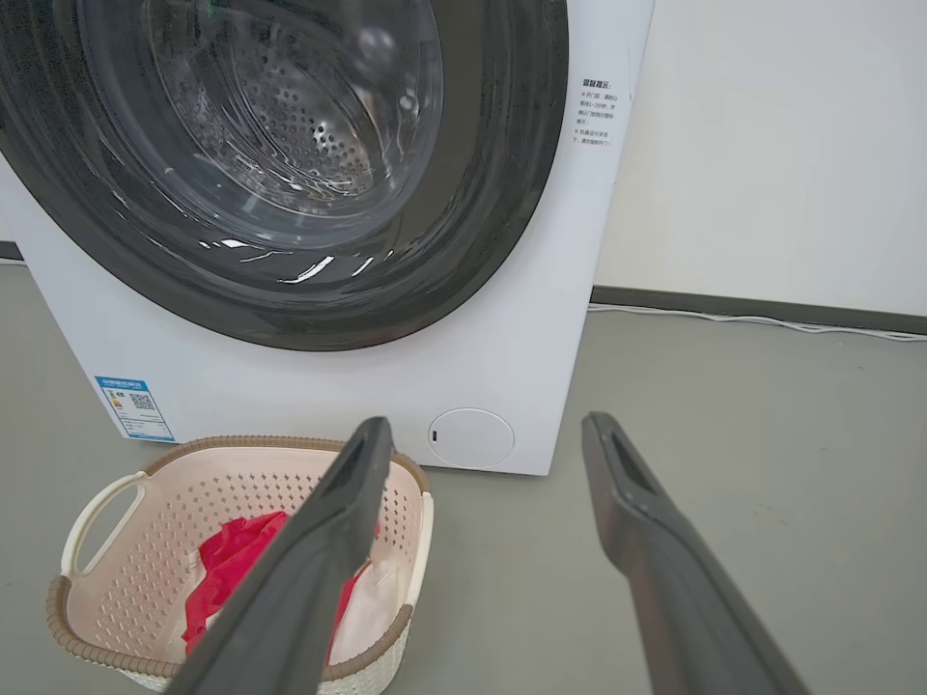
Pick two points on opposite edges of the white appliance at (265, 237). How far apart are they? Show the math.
Actual size ~ 58.8 cm
Opposite edges: (15, 237), (601, 237)
Size in the image = 601 - 15 = 586 px
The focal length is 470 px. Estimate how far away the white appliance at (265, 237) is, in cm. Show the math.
Distance from the camera = focal length * actual size / size in the image = 470 * 58.8 / 586 = 47.2 cm
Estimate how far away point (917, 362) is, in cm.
87.8
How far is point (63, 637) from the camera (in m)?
0.345
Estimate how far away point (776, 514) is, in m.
0.610
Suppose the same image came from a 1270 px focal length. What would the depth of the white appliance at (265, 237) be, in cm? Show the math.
Distance from the camera = focal length * actual size / size in the image = 1270 * 58.8 / 586 = 127.4 cm
